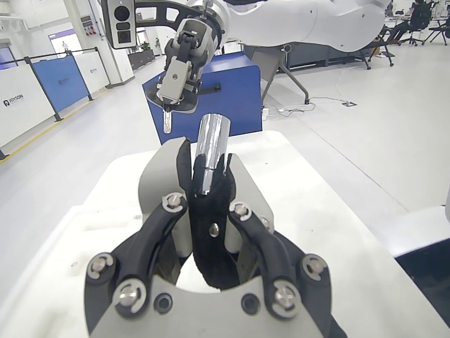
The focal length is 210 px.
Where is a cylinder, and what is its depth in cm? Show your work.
Position in the image: (209, 166)
Endpoints: (196, 153), (225, 156)
Size in pixels = sqrt((225 - 196)^2 + (156 - 153)^2) = 29 px
Real size: about 1.8 cm
Distance from the camera = focal length * real size / size in pixels = 210 * 1.8 / 29 = 13.0 cm
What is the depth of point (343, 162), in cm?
148.6
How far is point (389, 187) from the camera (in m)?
1.204
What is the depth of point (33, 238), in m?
1.292
